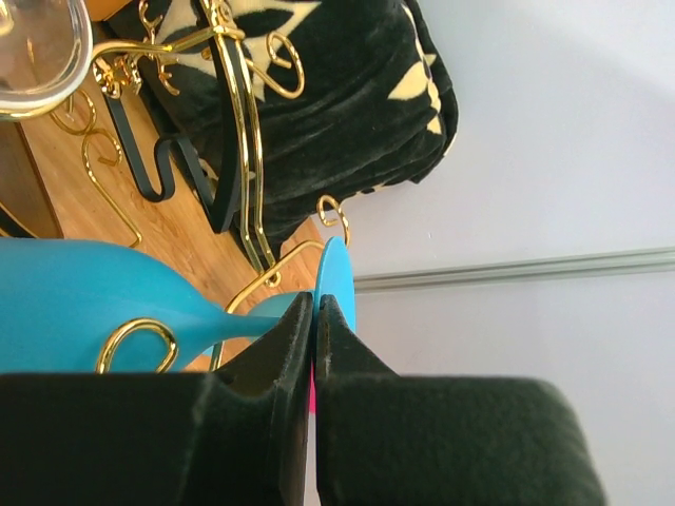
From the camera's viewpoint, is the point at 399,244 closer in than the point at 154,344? no
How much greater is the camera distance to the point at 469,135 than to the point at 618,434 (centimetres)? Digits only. 14.2
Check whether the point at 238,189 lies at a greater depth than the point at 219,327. yes
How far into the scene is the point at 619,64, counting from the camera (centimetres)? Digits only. 56.7
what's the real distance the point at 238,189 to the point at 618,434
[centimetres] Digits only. 60.5
